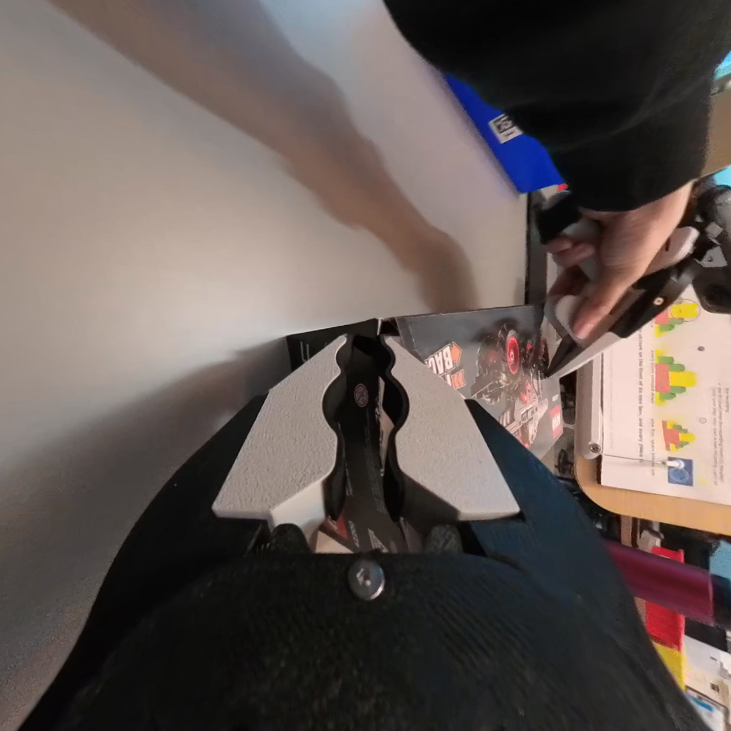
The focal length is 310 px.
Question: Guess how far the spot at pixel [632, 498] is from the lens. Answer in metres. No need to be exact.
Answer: Roughly 0.38 metres.

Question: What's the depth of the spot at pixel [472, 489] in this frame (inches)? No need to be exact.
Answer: Roughly 3 inches.

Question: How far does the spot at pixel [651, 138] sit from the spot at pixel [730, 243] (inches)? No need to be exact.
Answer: Roughly 6 inches.

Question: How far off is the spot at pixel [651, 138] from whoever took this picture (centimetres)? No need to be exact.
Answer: Roughly 18 centimetres.

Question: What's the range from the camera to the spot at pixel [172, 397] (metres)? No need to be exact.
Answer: Roughly 0.16 metres.

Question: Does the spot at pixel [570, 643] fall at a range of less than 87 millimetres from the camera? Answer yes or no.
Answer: Yes.

